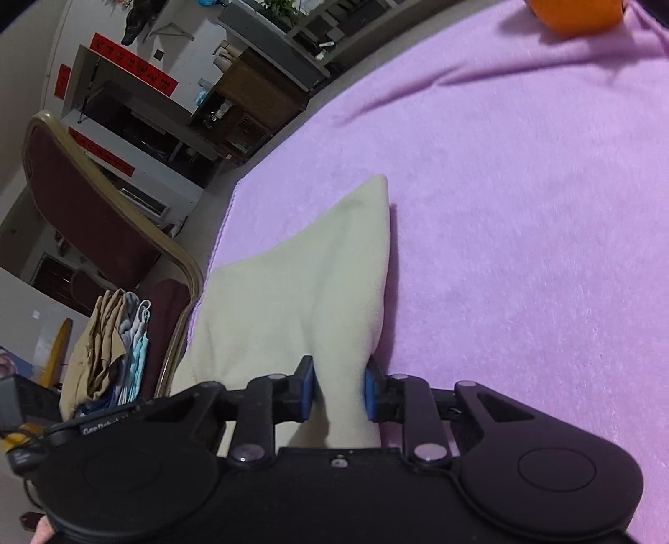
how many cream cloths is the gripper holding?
just one

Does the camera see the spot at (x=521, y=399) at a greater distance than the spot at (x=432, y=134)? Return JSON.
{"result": false}

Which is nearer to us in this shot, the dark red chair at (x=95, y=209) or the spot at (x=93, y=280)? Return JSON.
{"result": "dark red chair at (x=95, y=209)"}

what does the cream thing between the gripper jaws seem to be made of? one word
fabric

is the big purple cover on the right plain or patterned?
plain, no pattern

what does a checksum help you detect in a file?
corruption or unintended changes

